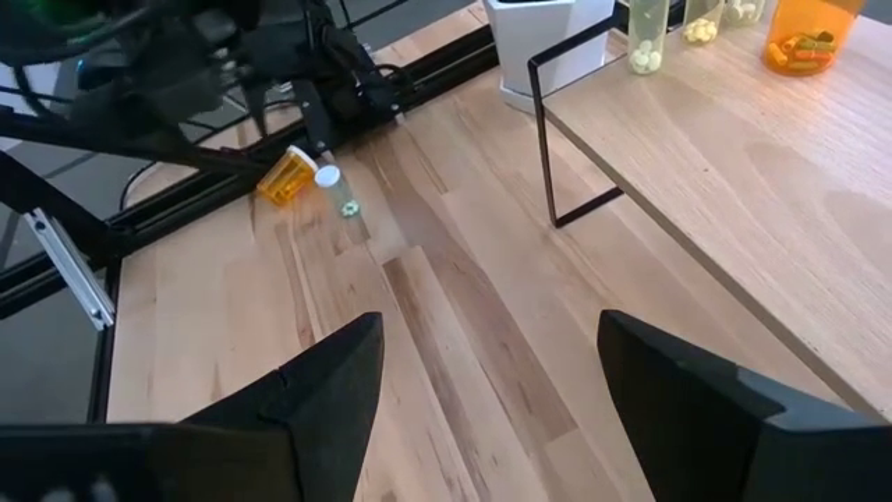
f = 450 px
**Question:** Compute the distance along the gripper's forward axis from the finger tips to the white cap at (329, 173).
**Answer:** 0.381 metres

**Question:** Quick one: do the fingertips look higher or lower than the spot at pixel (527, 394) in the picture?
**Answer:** higher

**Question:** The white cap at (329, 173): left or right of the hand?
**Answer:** left

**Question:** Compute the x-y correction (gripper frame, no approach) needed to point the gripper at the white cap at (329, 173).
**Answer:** left 0.145 metres, down 0.036 metres

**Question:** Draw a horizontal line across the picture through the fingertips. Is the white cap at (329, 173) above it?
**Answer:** yes

